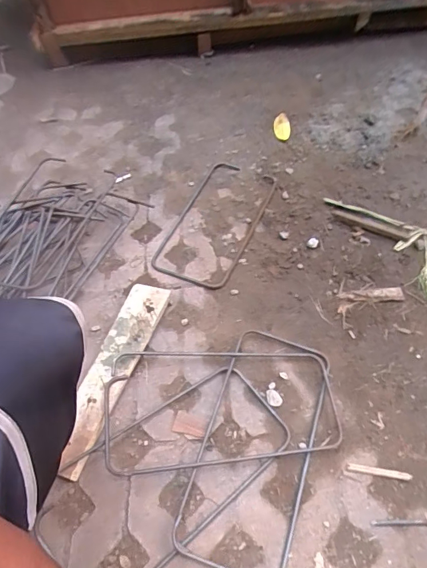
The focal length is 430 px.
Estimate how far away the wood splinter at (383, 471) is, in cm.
61.9
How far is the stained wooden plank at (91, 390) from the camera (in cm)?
72.5
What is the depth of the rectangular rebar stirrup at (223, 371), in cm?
67.2
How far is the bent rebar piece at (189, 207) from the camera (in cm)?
93.8
